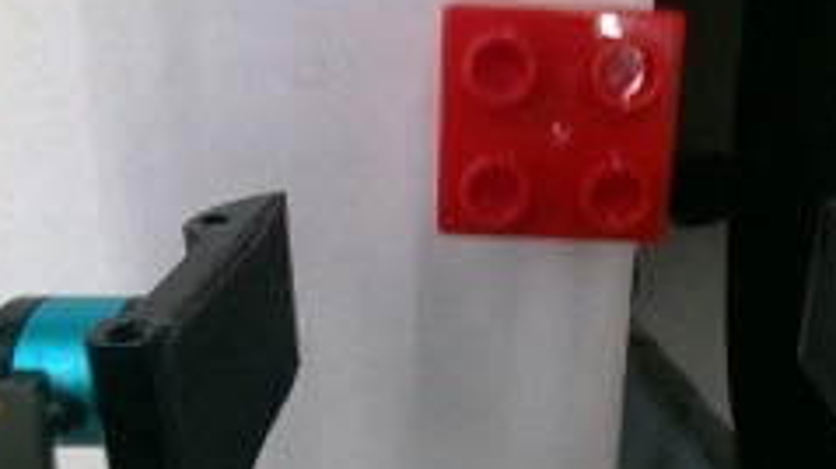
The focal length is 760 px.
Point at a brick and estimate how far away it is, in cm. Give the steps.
Position in the image: (561, 120)
Edge pixels: (442, 119), (677, 126)
Apparent size = √((677 − 442)² + (126 − 119)²) = 235 px
Physical size ≈ 3.0 cm
Depth = focal length × physical size / apparent size = 760 × 3.0 / 235 = 9.7 cm
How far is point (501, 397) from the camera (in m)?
0.156
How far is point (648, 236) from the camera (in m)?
0.099
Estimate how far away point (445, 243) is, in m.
0.149
